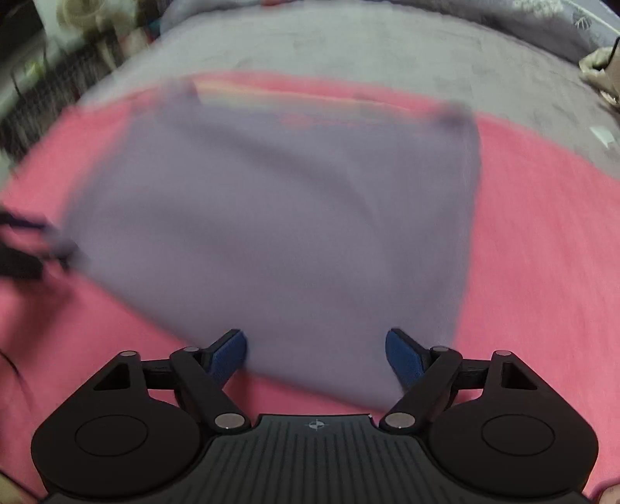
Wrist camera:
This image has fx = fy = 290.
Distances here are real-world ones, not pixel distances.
Distance between point (121, 294) and point (415, 103) please
Roughly is fine. Spell it out.
thirty-three centimetres
Quick sanity check: point (415, 103) more than 40 centimetres out from the camera? Answer yes or no.
no
Say how much deeper point (507, 107) sits than point (396, 134). Roughly is fine. Spell it out.
five centimetres
What's the depth to point (121, 294)? Roughly is fine. Spell it out.
eighteen centimetres
Point (359, 428) is how far from the camera? Roughly is fine. Spell it out.
five centimetres
In terms of depth, which comes first from the camera: point (297, 303) or point (409, 101)?
point (297, 303)
